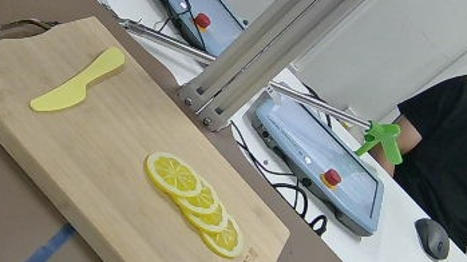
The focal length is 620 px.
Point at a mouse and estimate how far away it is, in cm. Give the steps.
Position in the image: (431, 233)
Edge pixels: (427, 218), (441, 260)
Span in pixels = sqrt((441 - 427)**2 + (260 - 218)**2) = 44 px
Physical span ~ 9.2 cm
Distance from the camera = focal length * physical span / span in pixels = 620 * 9.2 / 44 = 129.6 cm
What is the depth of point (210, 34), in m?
1.143
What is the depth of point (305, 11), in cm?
65.5
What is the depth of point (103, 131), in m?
0.567
